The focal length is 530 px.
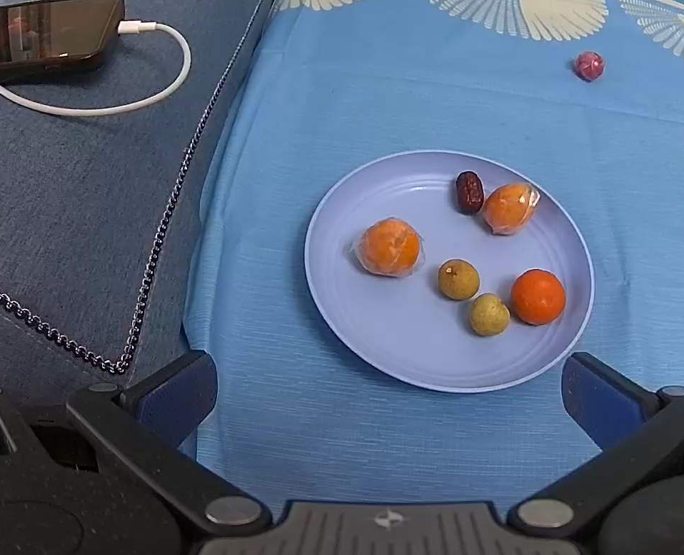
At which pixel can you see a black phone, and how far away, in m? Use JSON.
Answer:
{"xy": [6, 44], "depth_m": 0.239}

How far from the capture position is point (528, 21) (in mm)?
548

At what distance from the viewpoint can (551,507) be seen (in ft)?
0.20

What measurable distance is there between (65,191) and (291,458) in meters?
0.19

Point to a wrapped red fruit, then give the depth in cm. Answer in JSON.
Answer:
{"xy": [589, 65], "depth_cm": 47.6}

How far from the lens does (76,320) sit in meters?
0.23

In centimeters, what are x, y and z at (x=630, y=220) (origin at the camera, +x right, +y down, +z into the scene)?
(23.7, -4.3, 39.0)

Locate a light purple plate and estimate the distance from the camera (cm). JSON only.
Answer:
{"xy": [395, 358], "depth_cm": 32.1}

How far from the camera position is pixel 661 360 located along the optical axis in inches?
12.61

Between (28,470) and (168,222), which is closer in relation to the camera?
(28,470)

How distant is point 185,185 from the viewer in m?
0.35

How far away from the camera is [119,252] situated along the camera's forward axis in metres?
0.28

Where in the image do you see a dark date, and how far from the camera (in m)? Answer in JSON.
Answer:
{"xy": [470, 192], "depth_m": 0.380}

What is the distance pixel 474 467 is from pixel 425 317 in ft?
0.33

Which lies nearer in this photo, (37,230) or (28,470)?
(28,470)

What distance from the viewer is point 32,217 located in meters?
0.22

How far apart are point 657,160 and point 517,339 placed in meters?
0.26

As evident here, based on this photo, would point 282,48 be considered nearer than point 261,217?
No

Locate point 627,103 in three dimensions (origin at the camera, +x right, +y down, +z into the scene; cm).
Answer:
(29.6, -17.8, 47.3)

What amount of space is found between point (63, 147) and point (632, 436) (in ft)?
0.88

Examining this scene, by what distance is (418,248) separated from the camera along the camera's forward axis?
0.35 metres
